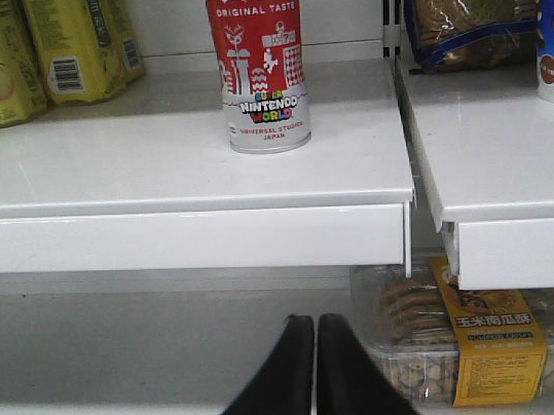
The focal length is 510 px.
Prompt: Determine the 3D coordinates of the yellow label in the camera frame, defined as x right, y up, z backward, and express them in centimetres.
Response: 16.2, -10.5, -43.6

